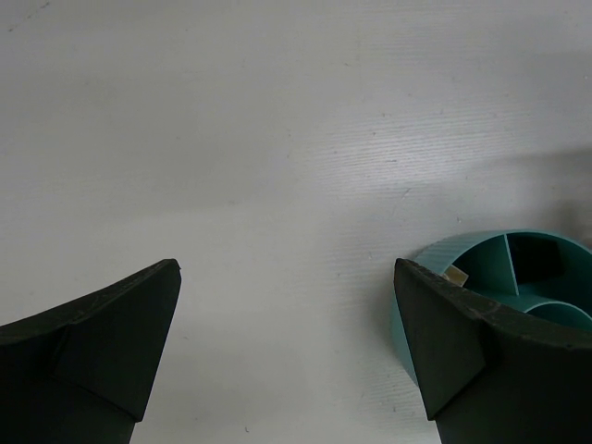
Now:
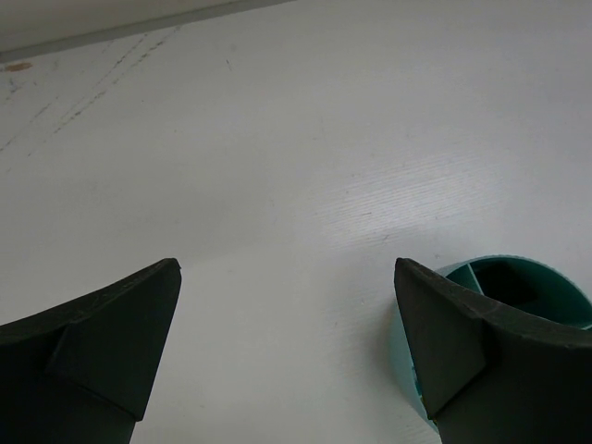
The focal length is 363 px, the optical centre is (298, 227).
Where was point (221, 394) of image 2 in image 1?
[207, 329]
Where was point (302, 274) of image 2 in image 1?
[310, 216]
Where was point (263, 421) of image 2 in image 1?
[247, 361]
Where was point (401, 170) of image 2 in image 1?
[438, 118]
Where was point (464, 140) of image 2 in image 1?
[516, 94]
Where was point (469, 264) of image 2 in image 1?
[504, 235]
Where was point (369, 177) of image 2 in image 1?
[401, 120]
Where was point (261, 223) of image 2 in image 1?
[272, 154]
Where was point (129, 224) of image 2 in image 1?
[123, 132]
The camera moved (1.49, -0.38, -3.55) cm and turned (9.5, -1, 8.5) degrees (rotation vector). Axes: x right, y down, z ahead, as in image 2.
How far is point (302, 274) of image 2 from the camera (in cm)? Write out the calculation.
Same point in image 1: (310, 216)
Lens distortion: small
Corrected for the turn = (310, 216) rotated by (-9.5, 1, -8.5) degrees = (319, 274)
Shift in x = 319 − 302 = 17 px
Pixels from centre = 319 − 298 = 21 px
Depth = (focal length × move right − pixels from centre × move ahead) / shift = (363 × 1.49 − 21 × (-3.55)) / 17 = (540.87 − (-74.55)) / 17 = 615.42 / 17 = 36.2 cm
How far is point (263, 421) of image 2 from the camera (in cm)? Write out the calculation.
Same point in image 1: (247, 361)
Lens distortion: small
Corrected for the turn = (247, 361) rotated by (-9.5, 1, -8.5) degrees = (276, 440)
Shift in y = 440 − 421 = 19 px
Pixels from centre = 440 − 227 = 213 px
Depth = (focal length × move down − pixels from centre × move ahead) / shift = (363 × (-0.38) − 213 × (-3.55)) / 19 = (-137.94 − (-756.15)) / 19 = 618.21 / 19 = 32.5 cm
